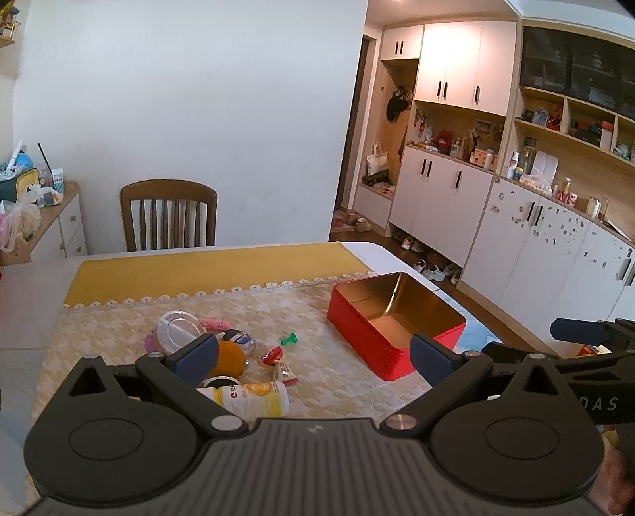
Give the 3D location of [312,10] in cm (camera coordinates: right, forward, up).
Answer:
(-1.1, 101.1, 119.6)

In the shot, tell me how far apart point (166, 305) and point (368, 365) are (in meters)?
0.359

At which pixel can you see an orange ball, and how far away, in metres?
(231, 357), 0.358 metres

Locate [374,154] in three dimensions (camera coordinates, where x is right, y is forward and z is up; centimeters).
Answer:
(66.5, 314.0, 125.2)

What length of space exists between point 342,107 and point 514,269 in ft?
5.177

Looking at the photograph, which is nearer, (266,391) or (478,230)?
(266,391)

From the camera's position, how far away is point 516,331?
1764mm

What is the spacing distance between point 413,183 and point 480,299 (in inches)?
47.19

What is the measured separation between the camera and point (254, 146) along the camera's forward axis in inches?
49.31

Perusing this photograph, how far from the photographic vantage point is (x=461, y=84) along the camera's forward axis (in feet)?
6.087

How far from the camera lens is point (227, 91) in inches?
42.05

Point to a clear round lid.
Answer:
[179,328]

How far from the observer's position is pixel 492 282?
1.948 metres

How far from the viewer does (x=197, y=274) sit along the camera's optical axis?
581 mm

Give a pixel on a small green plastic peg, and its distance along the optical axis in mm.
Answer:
(289, 340), 454 mm

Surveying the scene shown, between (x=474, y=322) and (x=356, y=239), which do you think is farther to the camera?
(x=356, y=239)

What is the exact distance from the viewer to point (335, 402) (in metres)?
0.368

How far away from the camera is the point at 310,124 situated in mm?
1320

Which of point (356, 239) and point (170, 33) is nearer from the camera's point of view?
point (170, 33)

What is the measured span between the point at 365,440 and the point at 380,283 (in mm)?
533
